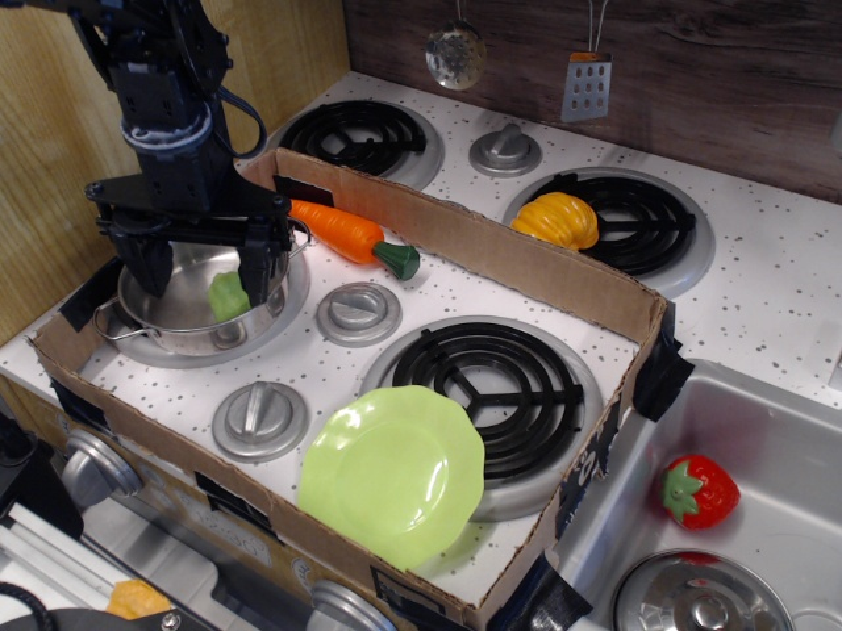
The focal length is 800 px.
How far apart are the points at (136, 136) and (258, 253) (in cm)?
8.0
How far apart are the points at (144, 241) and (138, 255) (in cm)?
0.9
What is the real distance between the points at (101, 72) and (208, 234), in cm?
9.4
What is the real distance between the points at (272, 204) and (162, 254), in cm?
8.5
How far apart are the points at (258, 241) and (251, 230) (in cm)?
0.8
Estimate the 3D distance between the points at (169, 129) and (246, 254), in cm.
7.5
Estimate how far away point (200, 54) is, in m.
0.334
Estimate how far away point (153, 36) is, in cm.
33.9
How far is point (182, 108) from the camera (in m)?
0.341
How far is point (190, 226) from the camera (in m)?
0.404
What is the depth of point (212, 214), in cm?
38.5
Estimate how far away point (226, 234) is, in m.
0.402
